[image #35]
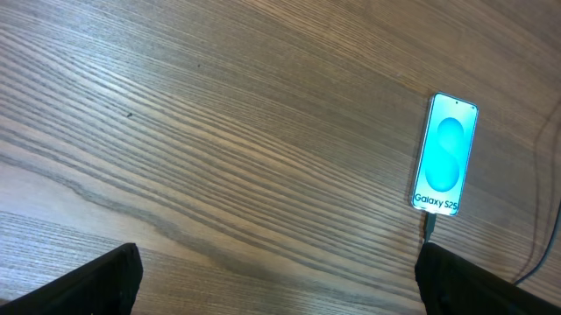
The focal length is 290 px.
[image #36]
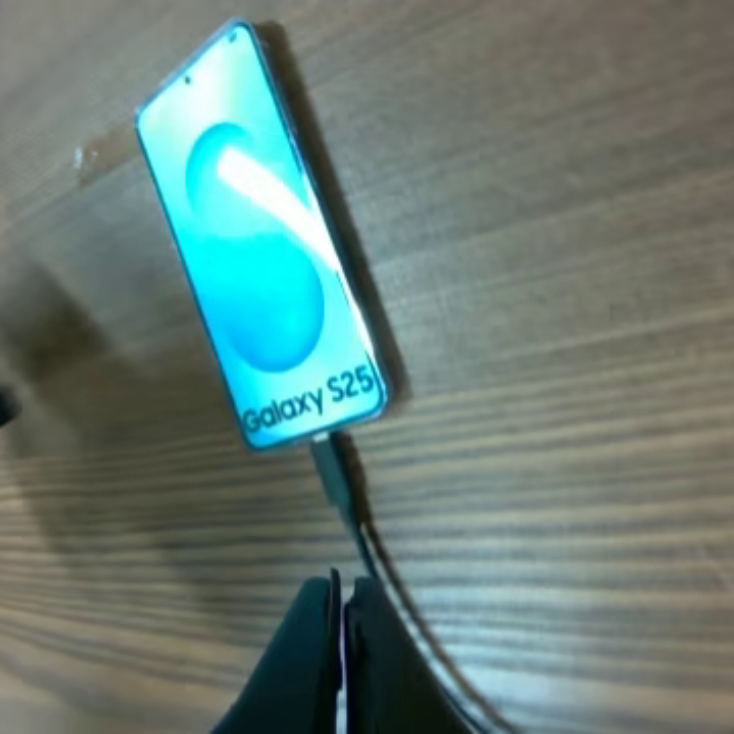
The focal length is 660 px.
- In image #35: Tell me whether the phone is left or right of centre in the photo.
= right
